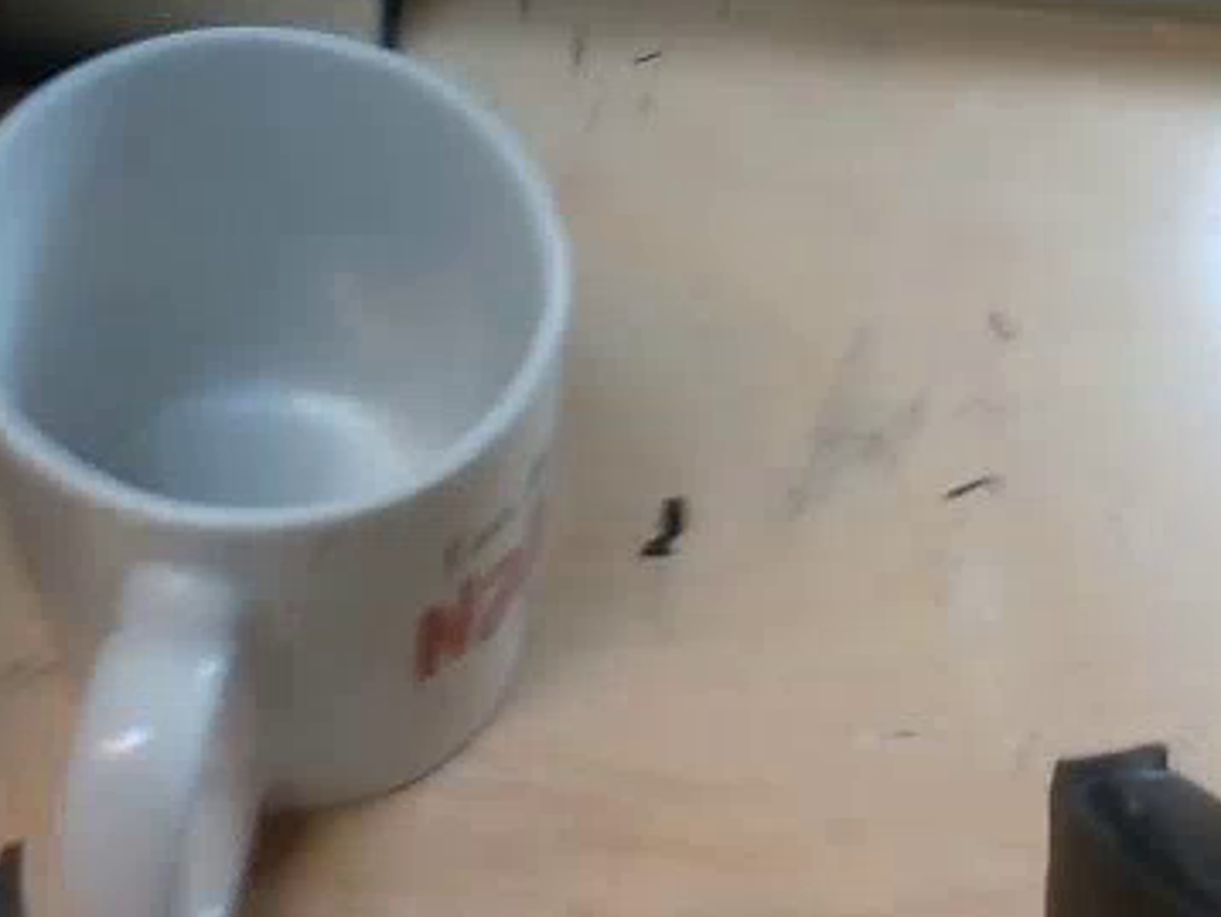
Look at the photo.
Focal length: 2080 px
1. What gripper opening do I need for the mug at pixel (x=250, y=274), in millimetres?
71
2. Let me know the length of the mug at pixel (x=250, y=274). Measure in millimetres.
119
